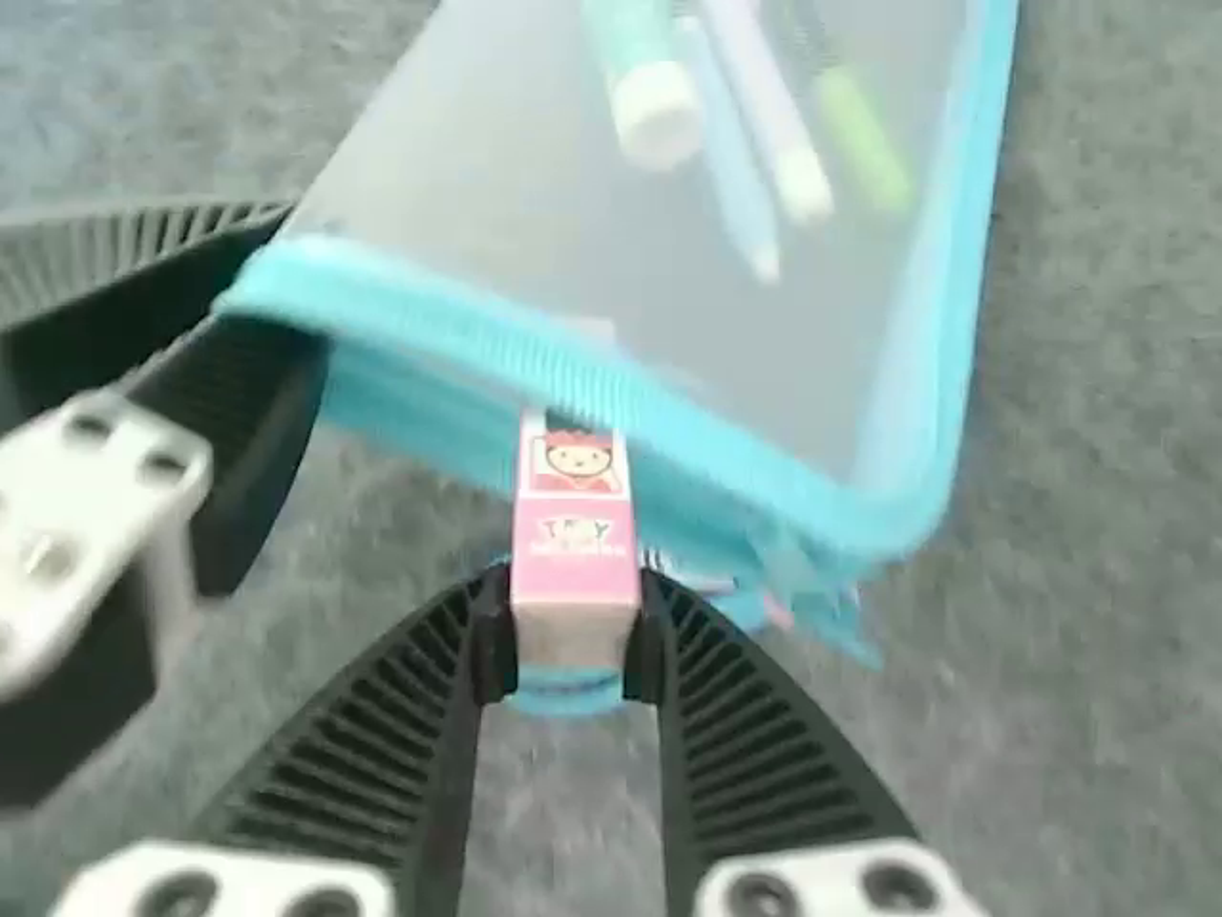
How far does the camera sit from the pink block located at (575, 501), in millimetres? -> about 122mm
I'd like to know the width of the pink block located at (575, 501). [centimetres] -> about 1.6cm
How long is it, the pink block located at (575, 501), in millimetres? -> about 36mm
